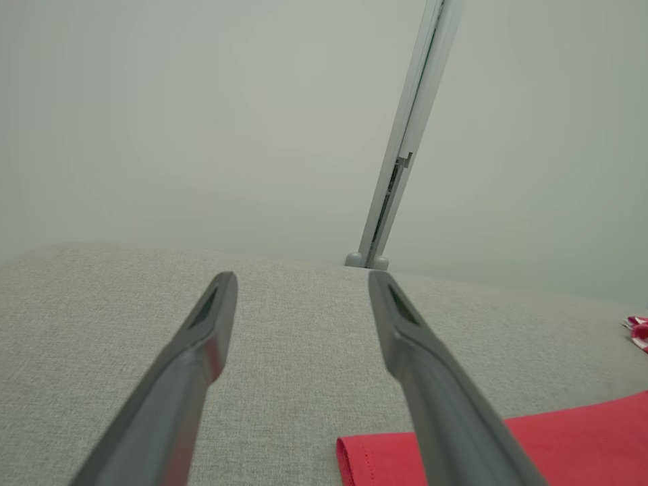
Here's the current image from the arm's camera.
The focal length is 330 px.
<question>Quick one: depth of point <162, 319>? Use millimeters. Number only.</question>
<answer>301</answer>
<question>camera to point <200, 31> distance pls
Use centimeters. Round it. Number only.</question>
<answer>60</answer>
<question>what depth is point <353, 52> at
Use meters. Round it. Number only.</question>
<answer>0.65</answer>
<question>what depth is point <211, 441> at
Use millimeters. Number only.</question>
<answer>205</answer>
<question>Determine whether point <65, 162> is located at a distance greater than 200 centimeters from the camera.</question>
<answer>no</answer>
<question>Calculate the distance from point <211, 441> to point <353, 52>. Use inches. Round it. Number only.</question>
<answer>27</answer>
